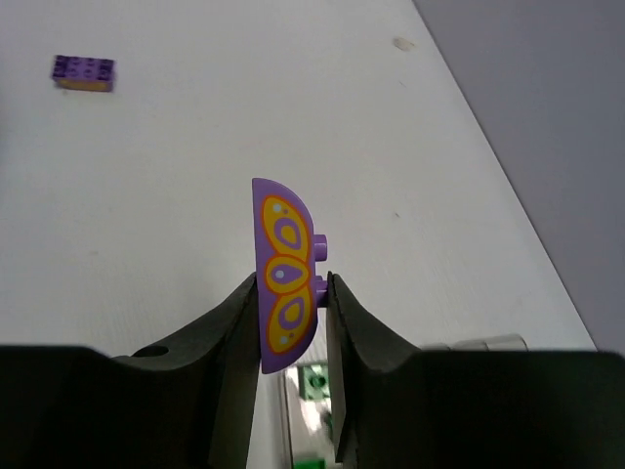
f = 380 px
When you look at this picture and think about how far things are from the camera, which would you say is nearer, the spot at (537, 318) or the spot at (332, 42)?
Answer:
the spot at (537, 318)
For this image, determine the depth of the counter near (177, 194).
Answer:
418 mm
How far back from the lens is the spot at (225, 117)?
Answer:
458 mm
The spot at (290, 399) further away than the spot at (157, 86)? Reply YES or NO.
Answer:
NO
